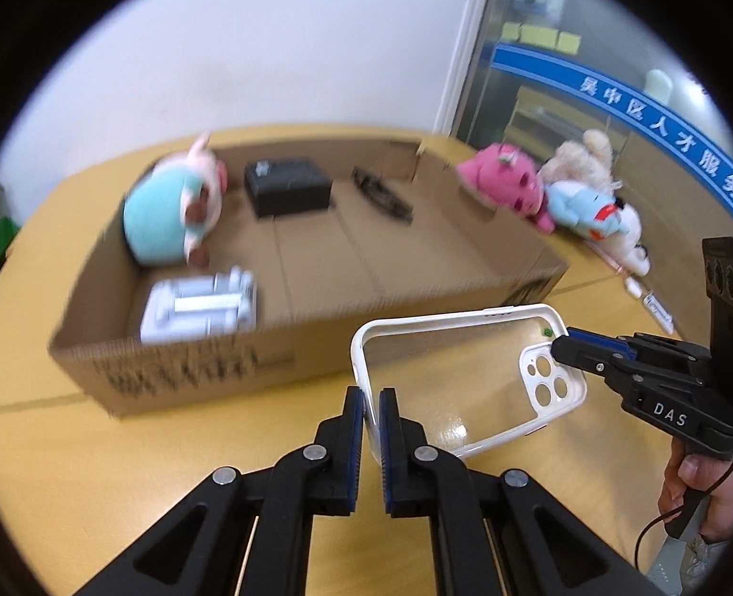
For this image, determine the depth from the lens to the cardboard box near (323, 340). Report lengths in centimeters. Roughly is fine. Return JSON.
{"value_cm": 17}
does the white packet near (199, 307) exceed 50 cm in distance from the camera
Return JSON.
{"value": false}
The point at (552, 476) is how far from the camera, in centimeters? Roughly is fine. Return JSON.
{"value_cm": 18}
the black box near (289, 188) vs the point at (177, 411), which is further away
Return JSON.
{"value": "black box near (289, 188)"}
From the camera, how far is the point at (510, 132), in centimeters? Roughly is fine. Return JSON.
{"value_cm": 79}
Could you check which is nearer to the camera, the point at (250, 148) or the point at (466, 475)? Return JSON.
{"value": "point at (466, 475)"}
